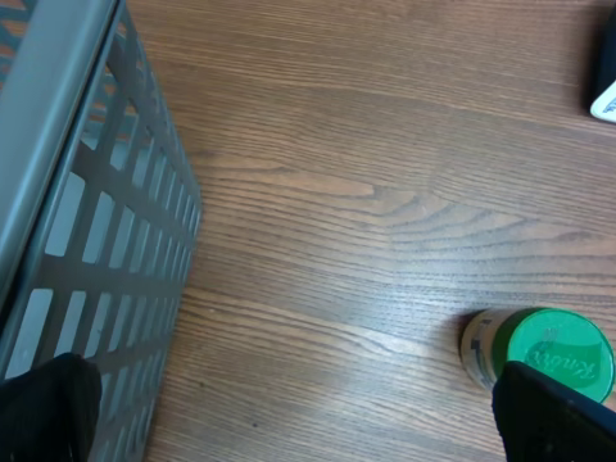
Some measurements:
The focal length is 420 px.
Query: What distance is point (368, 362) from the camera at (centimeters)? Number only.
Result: 34.3
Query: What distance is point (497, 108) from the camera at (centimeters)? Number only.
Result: 38.7
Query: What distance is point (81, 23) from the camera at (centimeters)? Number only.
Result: 8.9
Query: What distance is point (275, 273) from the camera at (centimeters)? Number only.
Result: 35.7
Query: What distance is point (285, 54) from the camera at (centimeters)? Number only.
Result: 39.8
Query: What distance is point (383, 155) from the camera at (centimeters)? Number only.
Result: 37.8
